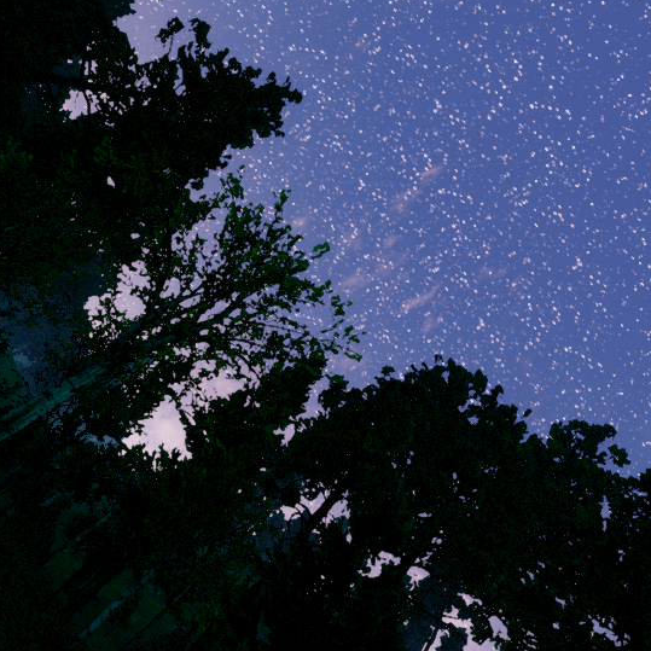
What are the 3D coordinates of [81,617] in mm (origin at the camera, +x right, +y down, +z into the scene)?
(-20720, 24710, 31600)

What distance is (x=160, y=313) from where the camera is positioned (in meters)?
21.5

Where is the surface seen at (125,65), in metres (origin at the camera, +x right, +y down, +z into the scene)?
(-18.82, -24.21, 34.91)

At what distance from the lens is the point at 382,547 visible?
1677 cm

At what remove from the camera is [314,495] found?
22.7 meters

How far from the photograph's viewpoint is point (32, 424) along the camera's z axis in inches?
1545

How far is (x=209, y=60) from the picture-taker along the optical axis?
3326cm

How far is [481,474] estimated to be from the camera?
38.5 m

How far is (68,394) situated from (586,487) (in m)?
57.8

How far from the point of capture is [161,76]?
105 ft

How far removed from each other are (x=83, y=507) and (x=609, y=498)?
3392 inches

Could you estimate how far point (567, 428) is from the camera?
6051 cm

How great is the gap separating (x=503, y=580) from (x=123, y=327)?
131 ft

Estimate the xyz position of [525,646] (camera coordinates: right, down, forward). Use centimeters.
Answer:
(1837, 2975, 3706)

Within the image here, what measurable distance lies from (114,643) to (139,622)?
7.52 m

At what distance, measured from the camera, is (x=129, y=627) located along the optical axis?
43.1 m
